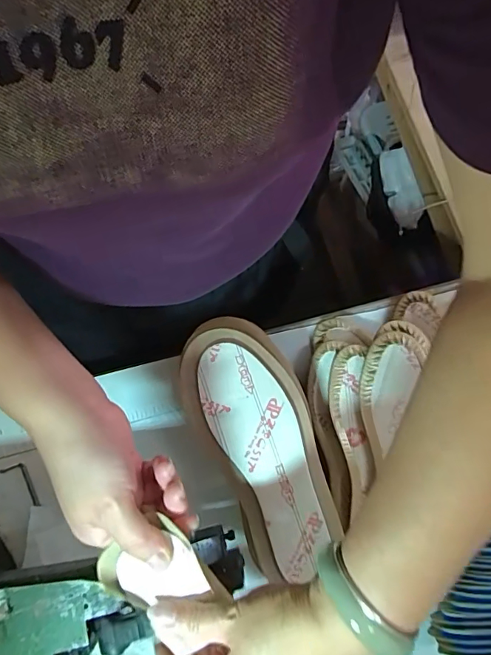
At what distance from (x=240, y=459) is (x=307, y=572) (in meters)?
0.12

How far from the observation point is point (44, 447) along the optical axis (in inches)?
11.53

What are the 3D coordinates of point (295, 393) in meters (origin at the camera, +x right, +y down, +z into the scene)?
(0.048, 0.064, 0.443)

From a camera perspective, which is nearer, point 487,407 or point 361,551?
point 487,407

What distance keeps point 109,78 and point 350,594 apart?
0.901 feet

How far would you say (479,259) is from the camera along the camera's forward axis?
233 millimetres

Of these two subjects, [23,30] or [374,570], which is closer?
[23,30]

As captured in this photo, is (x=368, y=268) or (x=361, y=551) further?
(x=368, y=268)

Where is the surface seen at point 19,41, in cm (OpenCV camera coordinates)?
(-7.8, -9.9, 16.2)

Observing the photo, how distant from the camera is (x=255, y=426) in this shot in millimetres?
425

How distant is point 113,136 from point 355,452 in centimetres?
39.0

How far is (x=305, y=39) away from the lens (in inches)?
6.50

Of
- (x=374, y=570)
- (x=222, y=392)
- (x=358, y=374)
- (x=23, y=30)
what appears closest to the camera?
(x=23, y=30)

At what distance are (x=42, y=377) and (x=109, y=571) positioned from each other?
0.454 feet

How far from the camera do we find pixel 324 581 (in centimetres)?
26.1

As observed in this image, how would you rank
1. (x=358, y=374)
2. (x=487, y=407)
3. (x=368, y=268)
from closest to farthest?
1. (x=487, y=407)
2. (x=358, y=374)
3. (x=368, y=268)

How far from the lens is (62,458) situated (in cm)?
28.7

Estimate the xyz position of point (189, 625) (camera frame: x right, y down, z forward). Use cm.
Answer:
(-3.6, 19.2, 29.1)

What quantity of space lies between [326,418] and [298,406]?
7.1 cm

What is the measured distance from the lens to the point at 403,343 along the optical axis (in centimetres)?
47.4

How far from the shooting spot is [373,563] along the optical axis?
0.797ft

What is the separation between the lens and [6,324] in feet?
1.03

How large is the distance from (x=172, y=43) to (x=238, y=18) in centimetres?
2.4
